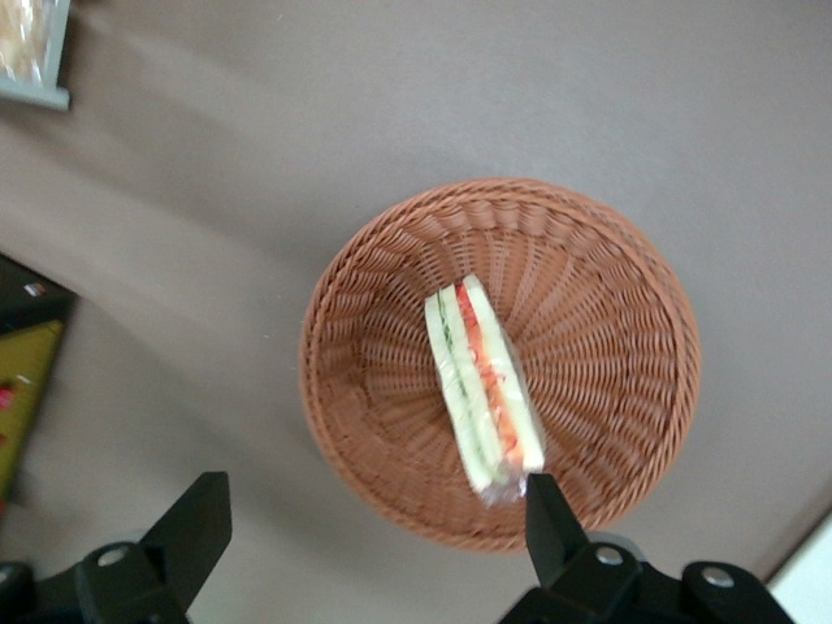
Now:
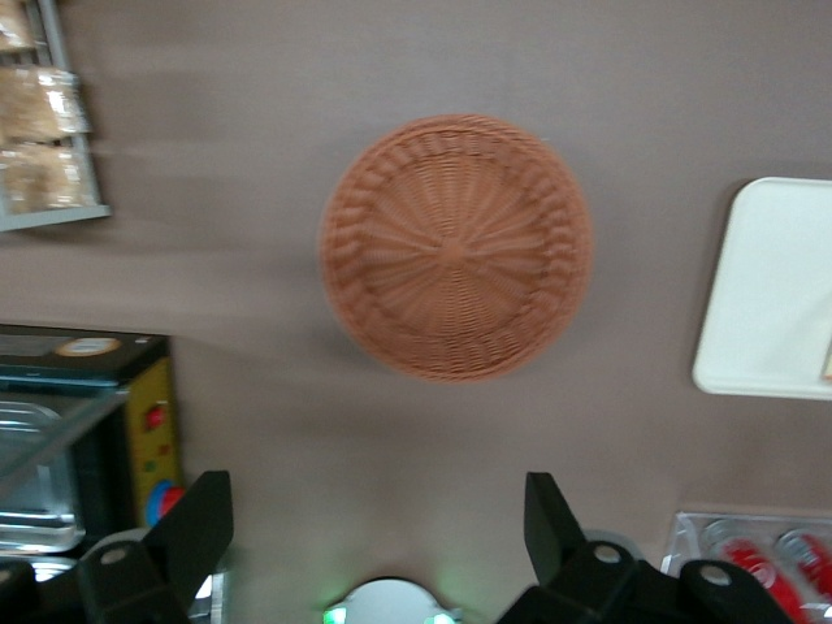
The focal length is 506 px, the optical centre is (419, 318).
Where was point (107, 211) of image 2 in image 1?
[64, 100]
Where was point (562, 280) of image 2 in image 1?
[615, 468]
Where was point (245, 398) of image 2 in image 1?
[140, 414]
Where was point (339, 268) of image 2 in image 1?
[333, 321]
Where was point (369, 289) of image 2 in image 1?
[360, 360]
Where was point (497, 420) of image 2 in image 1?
[443, 585]
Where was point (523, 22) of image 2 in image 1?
[722, 118]
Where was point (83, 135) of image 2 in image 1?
out of view
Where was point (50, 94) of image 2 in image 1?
out of view
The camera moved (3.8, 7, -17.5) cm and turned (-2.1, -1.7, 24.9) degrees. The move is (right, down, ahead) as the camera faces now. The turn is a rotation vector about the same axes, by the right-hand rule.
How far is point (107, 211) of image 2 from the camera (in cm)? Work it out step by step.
Match in image 1: (64, 100)
Lens distortion: small
With the camera's turn undone = (64, 100) rotated by (2.1, 1.7, -24.9) degrees = (21, 249)
Disparity in x = 21 - 107 = -86 px
Pixels from centre = 21 - 419 = -398 px
Depth = (focal length * move right - pixels from centre * move ahead) / disparity = (506 * 3.8 - (-398) * (-17.5)) / (-86) = (1922.8 - 6965) / (-86) = -5042.2 / (-86) = 58.6 cm
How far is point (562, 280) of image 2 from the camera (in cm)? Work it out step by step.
Match in image 1: (615, 468)
Lens distortion: small
With the camera's turn undone = (615, 468) rotated by (2.1, 1.7, -24.9) degrees = (672, 351)
Disparity in x = 672 - 562 = 110 px
Pixels from centre = 672 - 419 = 253 px
Depth = (focal length * move right - pixels from centre * move ahead) / disparity = (506 * 3.8 - 253 * (-17.5)) / 110 = (1922.8 - (-4427.5)) / 110 = 6350.3 / 110 = 57.7 cm
